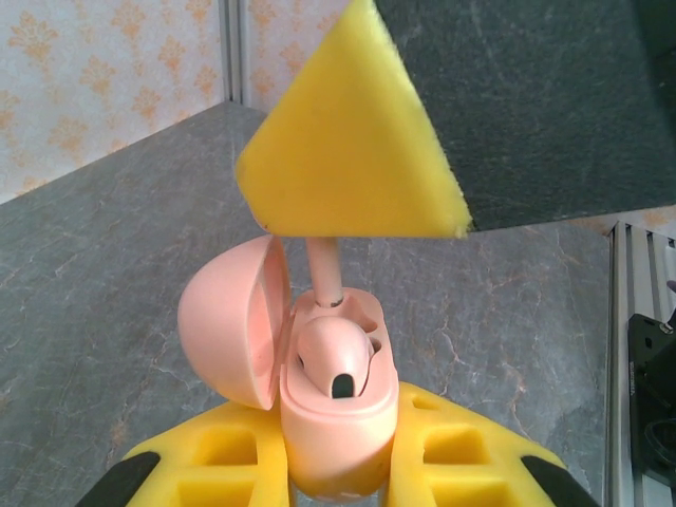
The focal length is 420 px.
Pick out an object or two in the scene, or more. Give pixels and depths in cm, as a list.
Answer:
- open pink charging case [335,423]: 6.1 cm

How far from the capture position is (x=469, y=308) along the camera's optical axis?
46.8cm

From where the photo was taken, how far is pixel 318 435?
62 millimetres

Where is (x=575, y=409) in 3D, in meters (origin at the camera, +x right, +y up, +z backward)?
(0.229, -0.146, -0.389)

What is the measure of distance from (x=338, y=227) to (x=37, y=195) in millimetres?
600

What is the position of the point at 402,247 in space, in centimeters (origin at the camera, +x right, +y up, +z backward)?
(9.0, 0.9, -53.5)

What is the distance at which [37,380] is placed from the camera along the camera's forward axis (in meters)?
0.349

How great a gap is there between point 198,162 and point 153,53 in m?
0.196

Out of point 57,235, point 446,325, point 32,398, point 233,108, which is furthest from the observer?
point 233,108

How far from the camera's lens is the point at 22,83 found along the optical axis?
50.5 cm

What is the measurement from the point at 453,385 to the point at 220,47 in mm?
714

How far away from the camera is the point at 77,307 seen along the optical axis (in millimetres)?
409

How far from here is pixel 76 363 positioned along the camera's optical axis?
365mm

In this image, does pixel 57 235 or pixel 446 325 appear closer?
pixel 446 325

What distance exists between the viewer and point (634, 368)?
42.9 centimetres

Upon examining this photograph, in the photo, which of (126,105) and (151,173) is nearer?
(151,173)

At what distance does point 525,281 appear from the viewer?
20.26 inches

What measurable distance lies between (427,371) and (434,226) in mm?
369
